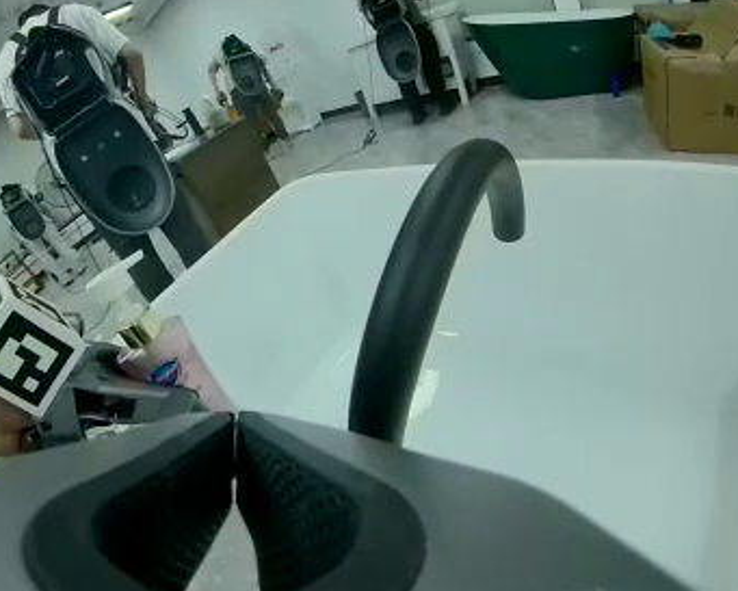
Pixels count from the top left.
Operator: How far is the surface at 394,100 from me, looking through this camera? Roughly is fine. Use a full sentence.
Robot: The surface at 394,100 appears at a camera distance of 299 centimetres.
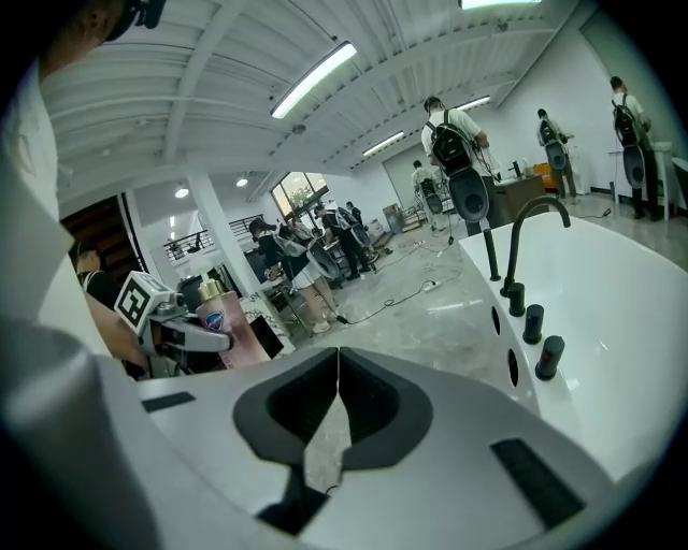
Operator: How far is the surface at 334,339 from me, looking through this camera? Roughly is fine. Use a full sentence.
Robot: The surface at 334,339 appears at a camera distance of 160 centimetres.
